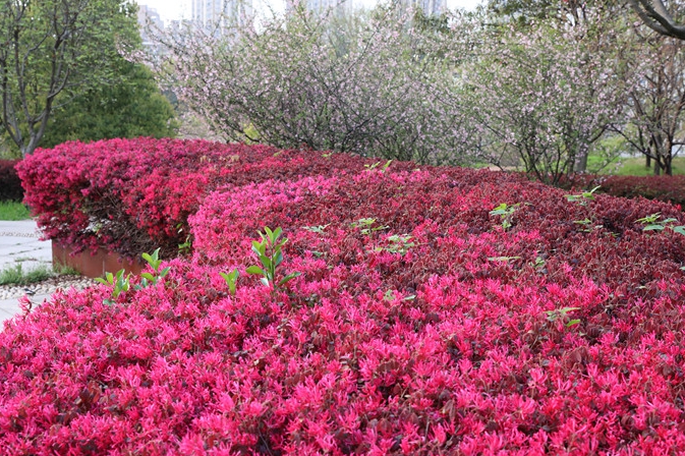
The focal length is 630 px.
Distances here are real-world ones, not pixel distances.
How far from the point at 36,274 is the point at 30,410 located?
5.57 metres

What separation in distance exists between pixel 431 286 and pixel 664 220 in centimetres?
173

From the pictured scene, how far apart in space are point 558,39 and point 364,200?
17.8ft

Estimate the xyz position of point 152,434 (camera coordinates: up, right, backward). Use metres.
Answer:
(-0.42, -0.39, -1.28)

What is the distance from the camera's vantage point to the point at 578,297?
1918 millimetres

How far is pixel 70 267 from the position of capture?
6.72 metres

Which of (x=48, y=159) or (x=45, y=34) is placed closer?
(x=48, y=159)

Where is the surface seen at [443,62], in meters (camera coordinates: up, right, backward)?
(2.55, 1.55, -9.66)

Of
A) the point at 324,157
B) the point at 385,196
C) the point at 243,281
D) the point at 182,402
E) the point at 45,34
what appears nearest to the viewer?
the point at 182,402

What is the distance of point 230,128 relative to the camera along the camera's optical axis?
9086mm

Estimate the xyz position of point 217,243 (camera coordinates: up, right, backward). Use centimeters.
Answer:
(-8, -61, -307)

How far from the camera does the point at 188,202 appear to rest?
4.55 metres

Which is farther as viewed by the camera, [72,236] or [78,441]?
[72,236]

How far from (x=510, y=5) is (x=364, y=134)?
292 inches

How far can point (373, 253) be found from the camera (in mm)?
2510

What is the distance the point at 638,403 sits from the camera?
1.27 m

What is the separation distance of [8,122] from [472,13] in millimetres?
11608

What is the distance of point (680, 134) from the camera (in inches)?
711

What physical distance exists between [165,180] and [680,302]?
13.3 ft

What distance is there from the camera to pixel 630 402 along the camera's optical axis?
51.3 inches

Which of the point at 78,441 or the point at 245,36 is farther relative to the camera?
the point at 245,36

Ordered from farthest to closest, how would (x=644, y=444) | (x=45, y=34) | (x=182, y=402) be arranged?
(x=45, y=34) → (x=182, y=402) → (x=644, y=444)

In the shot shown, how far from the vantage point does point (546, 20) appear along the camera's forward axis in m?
11.3
